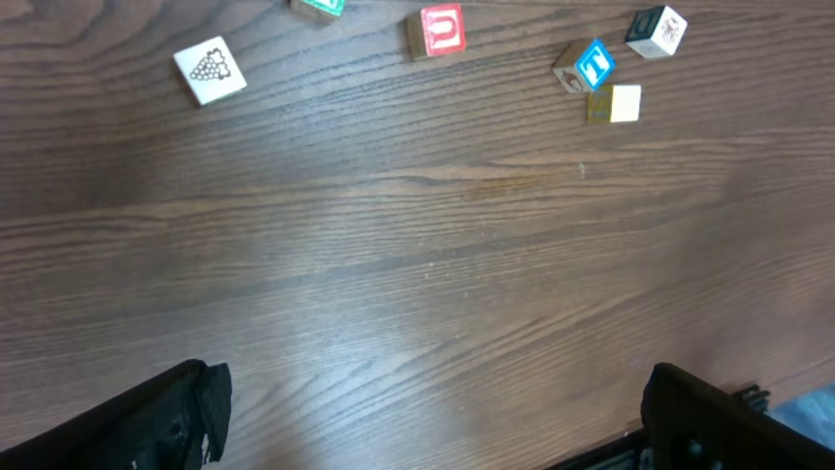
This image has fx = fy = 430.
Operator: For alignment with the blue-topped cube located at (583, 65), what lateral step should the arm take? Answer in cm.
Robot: right 13.3
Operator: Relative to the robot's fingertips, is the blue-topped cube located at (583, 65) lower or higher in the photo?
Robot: higher
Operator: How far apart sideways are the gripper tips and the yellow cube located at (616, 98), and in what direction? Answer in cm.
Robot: right 16.8
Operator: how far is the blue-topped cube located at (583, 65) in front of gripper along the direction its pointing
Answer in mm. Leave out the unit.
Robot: 292
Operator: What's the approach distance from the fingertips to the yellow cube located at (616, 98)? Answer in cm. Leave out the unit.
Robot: 30.0
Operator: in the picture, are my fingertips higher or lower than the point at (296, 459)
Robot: higher
